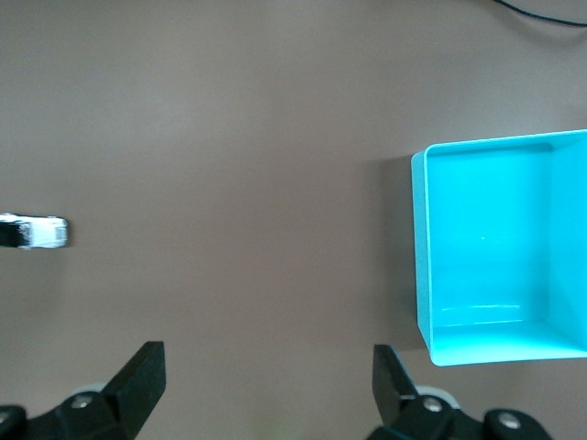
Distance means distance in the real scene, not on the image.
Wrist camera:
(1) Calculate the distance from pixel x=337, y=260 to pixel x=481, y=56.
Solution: 15.3 in
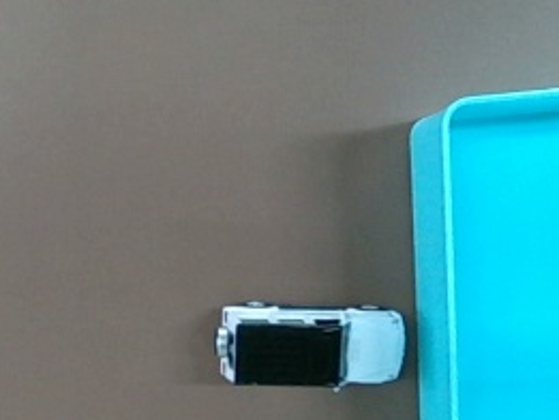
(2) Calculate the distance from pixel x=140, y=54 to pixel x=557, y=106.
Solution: 10.7 in
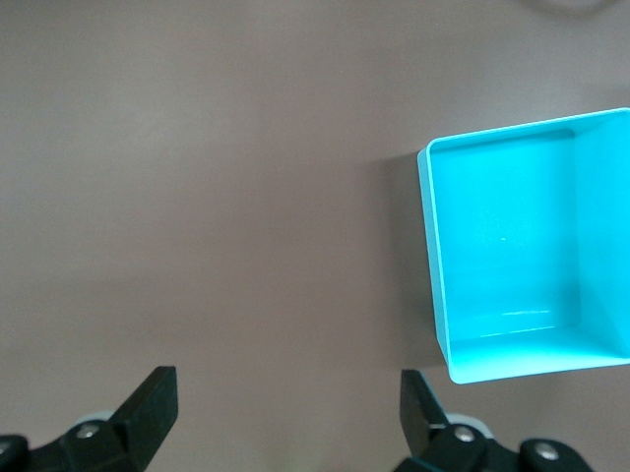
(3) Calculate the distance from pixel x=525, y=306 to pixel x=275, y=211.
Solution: 16.1 in
